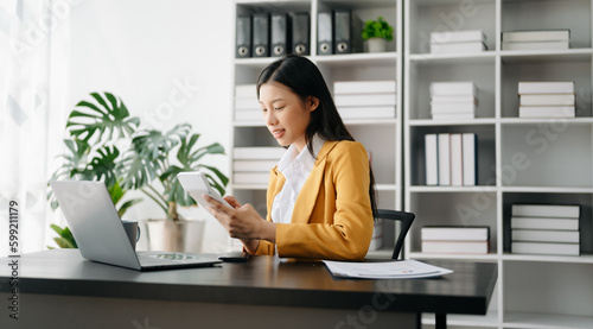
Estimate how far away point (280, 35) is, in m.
3.17
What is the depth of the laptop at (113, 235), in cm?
132.3
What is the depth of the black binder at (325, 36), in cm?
313.3
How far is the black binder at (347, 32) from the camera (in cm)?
311.9
